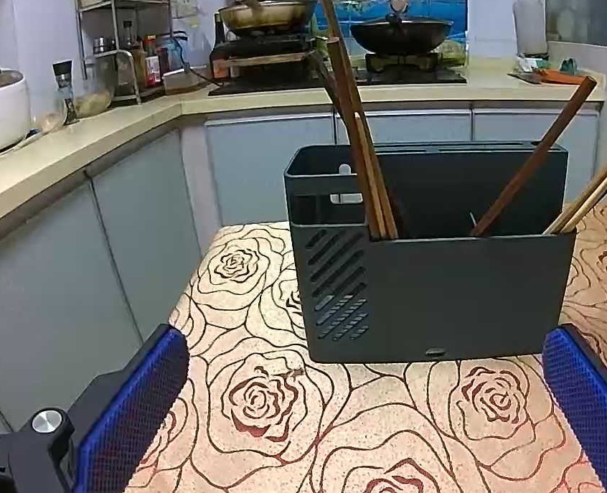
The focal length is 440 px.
Looking at pixel <232, 349> and pixel <501, 222>, what sits nearer the lens is pixel <501, 222>.
Pixel <583, 205> lies at roughly 263 millimetres from the camera.
In this photo, of pixel <100, 194> and pixel <84, 16>, the more distant one is pixel <84, 16>.
The estimated depth of pixel <428, 119> from the camera is 1079 millimetres.
Relative to the camera, pixel <400, 274> sits at a depth of 308 millimetres.
